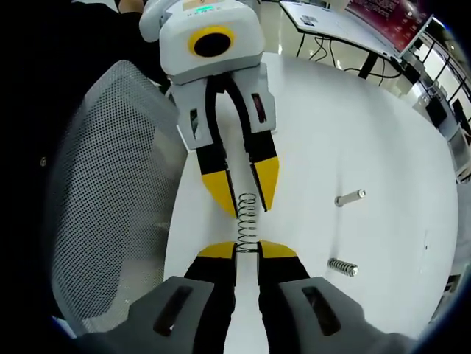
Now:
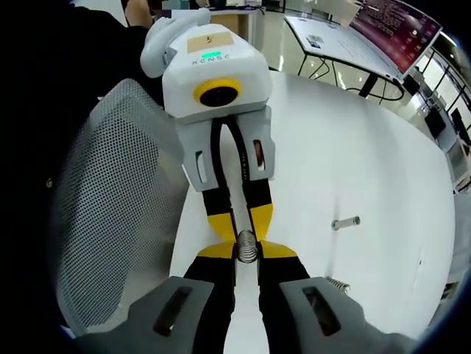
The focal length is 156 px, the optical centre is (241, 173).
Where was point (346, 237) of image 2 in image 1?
[351, 214]
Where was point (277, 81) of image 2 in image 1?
[275, 62]
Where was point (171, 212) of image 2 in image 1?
[168, 194]
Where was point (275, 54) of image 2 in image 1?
[274, 43]
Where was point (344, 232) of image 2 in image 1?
[348, 208]
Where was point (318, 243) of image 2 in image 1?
[321, 221]
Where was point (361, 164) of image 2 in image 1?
[363, 141]
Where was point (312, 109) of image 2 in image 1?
[310, 87]
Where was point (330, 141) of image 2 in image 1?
[329, 117]
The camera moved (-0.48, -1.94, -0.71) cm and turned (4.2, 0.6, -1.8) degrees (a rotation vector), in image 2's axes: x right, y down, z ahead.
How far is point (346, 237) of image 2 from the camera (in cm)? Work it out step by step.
In image 1: (351, 214)
Lens distortion: too large to triangulate
Estimated depth ≈ 19.3 cm
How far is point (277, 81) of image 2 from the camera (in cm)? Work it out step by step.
In image 1: (275, 62)
Lens distortion: too large to triangulate
Estimated depth ≈ 33.8 cm
